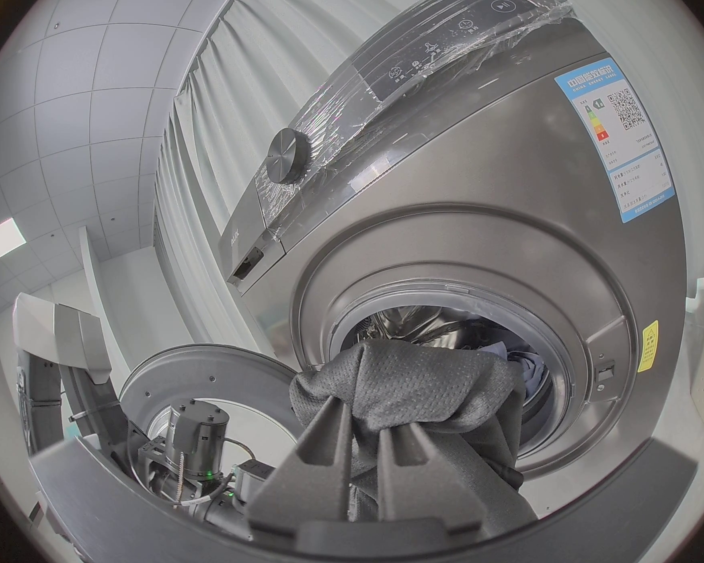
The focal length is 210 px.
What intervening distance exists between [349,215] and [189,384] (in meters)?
0.351

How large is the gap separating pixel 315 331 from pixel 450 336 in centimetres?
37.4

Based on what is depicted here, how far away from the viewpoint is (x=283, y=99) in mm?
710

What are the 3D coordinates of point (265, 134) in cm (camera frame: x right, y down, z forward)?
(-41.2, -68.5, 81.0)

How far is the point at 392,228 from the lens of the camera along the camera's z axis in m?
0.180

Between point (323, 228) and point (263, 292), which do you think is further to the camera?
point (263, 292)

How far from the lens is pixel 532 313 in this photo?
0.138m

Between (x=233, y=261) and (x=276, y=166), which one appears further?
(x=233, y=261)

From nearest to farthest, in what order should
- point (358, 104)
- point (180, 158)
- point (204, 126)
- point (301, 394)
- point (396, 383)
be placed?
point (396, 383), point (301, 394), point (358, 104), point (204, 126), point (180, 158)

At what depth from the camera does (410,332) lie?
57.5 centimetres

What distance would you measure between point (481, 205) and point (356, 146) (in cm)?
11.2

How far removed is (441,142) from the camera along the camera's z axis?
12.5cm

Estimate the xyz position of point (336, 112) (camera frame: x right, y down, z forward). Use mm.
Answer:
(-15, -151, 154)

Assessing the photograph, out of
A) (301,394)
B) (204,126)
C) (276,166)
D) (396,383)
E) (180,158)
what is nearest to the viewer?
(396,383)

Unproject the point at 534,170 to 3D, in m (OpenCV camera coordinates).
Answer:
(0.122, -0.074, 0.099)

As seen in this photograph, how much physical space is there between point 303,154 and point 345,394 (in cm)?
20.3

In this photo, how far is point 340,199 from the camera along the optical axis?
0.188 m

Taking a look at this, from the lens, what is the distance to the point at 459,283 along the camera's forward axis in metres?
0.167

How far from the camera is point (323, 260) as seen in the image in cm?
24.1

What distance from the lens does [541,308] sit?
134mm

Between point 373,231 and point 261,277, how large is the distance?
0.692 ft

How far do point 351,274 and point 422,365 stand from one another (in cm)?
16.6

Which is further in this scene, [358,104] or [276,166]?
[276,166]
